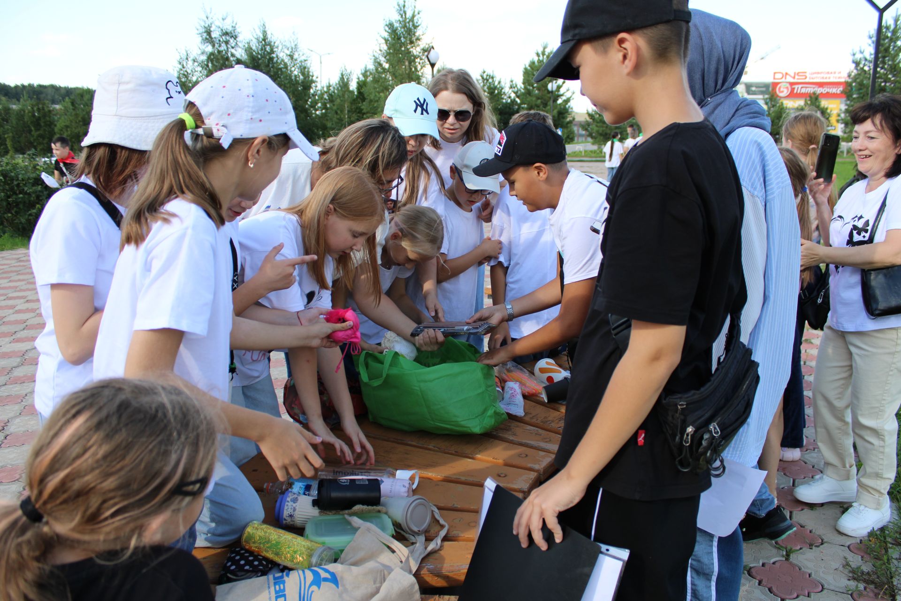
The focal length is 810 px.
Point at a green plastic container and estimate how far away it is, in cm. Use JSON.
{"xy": [342, 529], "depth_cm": 162.3}
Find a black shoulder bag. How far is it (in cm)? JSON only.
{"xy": [706, 404], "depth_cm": 125.3}
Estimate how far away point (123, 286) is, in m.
1.300
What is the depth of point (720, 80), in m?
1.531
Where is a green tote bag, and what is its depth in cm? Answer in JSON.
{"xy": [431, 390], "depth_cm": 193.5}
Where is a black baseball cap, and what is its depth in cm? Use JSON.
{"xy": [523, 148], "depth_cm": 202.5}
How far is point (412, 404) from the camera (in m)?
1.974
